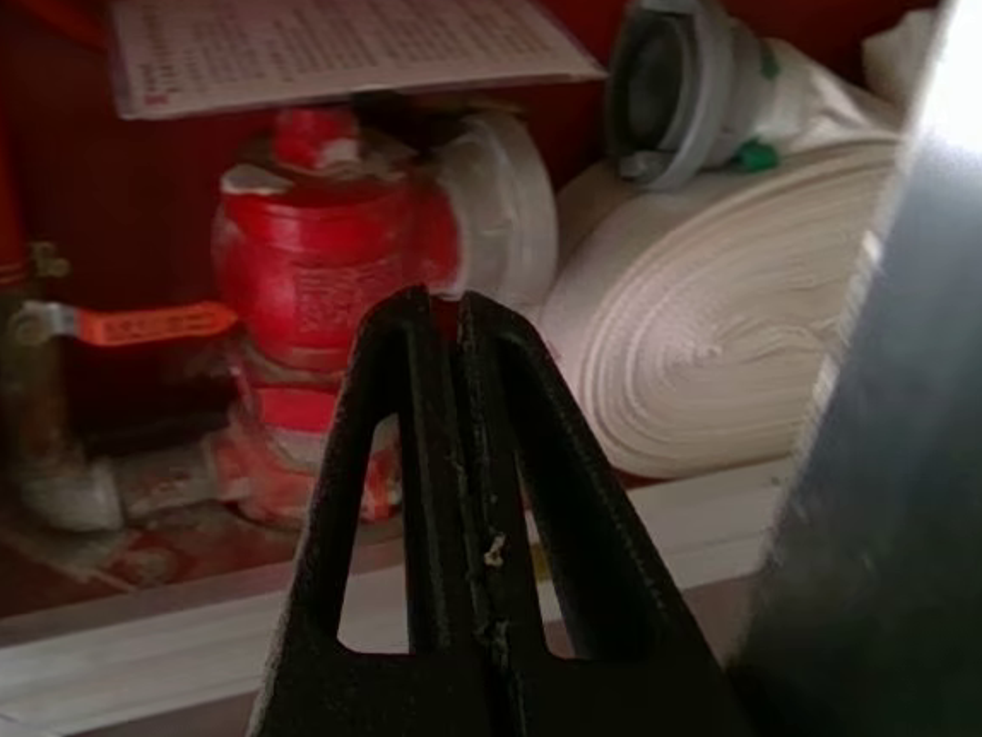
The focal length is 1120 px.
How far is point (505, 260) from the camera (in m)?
0.575
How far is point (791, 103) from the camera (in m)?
0.601
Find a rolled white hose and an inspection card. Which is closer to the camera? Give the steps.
Rolled white hose: at (724, 305), depth ≈ 63.3 cm
Inspection card: at (348, 36), depth ≈ 49.6 cm
Compare the depths: 49.6 < 63.3
Closer to the camera: inspection card
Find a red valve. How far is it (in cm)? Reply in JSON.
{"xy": [320, 253], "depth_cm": 53.2}
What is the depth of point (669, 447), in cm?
66.2
